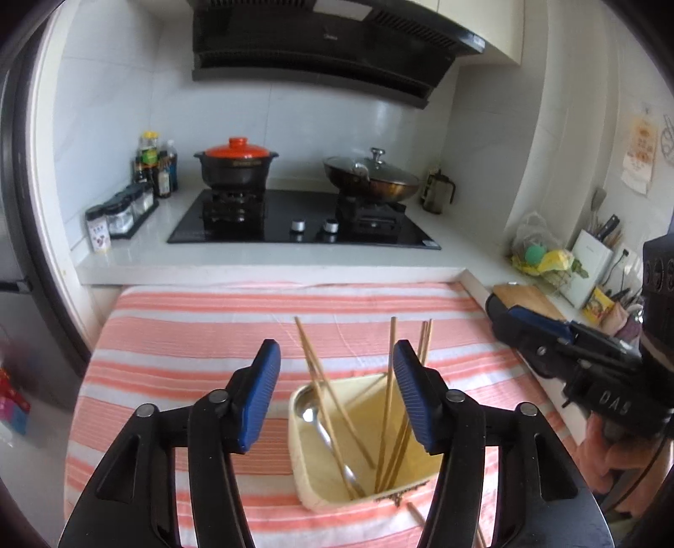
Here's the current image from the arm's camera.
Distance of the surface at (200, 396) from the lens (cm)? It's about 31.4 cm away.
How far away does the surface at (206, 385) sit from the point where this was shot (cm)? Looks like 33.1 cm.
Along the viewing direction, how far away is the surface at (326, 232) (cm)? Its depth is about 68.1 cm.
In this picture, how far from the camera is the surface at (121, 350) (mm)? Around 328 mm.
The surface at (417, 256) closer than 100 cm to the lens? yes
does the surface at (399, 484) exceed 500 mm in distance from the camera no
